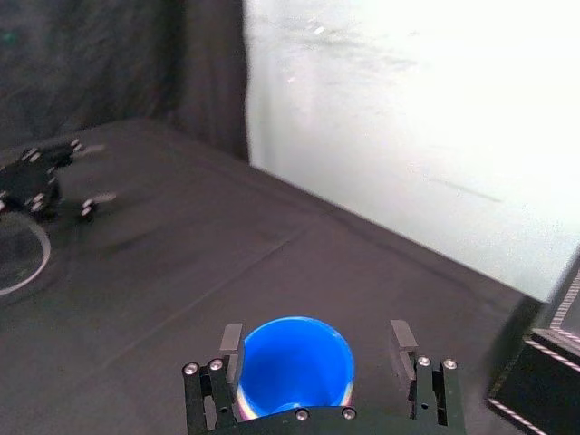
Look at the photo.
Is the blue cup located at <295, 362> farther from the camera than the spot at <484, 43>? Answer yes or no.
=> no
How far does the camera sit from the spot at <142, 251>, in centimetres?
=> Maybe 43.6 cm.
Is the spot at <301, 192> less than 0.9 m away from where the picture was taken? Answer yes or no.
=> yes
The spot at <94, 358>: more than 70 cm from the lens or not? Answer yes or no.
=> no
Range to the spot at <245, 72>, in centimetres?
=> About 83.1 cm.
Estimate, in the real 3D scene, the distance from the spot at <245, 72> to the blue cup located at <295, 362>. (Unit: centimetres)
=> They're about 75.0 cm apart.
